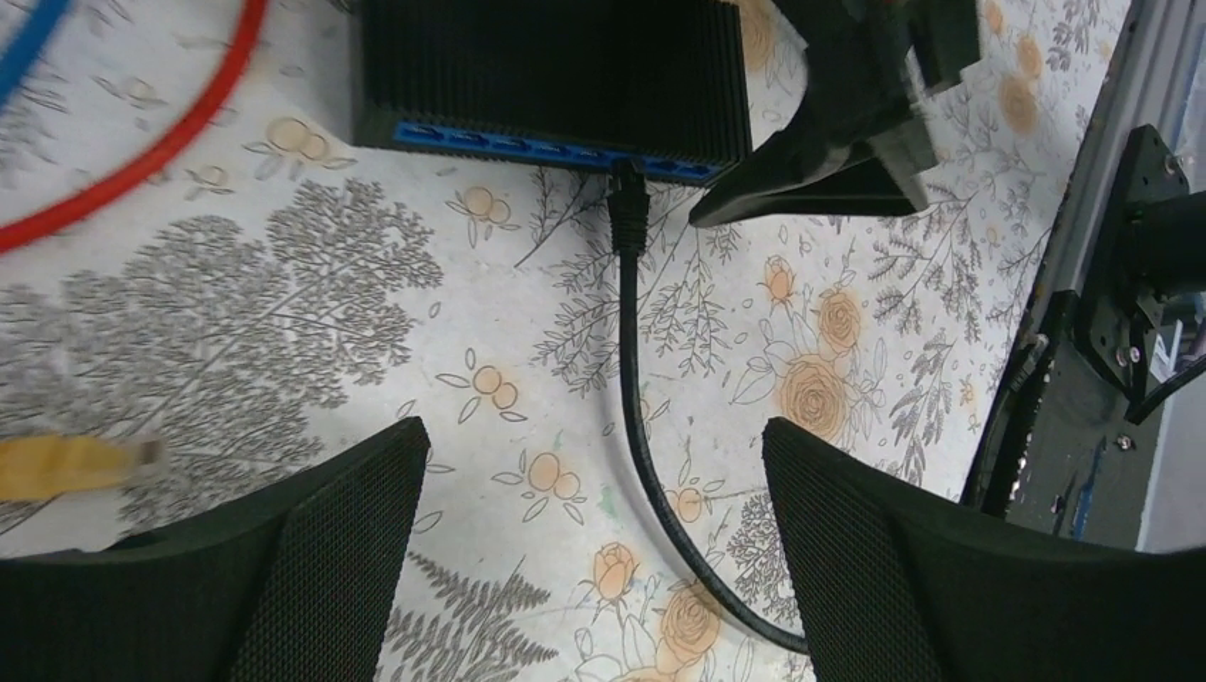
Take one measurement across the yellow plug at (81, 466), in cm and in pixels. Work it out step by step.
Actual size ≈ 1.3 cm
Edge pixels: (80, 436), (82, 490)
Size in the image = sqrt((82 - 80)^2 + (490 - 436)^2) = 54 px
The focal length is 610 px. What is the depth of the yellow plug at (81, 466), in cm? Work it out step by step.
Distance from the camera = focal length * actual size / size in the image = 610 * 1.3 / 54 = 14.7 cm
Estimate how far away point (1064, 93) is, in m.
0.40
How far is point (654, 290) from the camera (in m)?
0.24
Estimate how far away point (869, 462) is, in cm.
28.0
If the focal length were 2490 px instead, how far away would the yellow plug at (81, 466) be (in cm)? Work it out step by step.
Distance from the camera = focal length * actual size / size in the image = 2490 * 1.3 / 54 = 59.9 cm
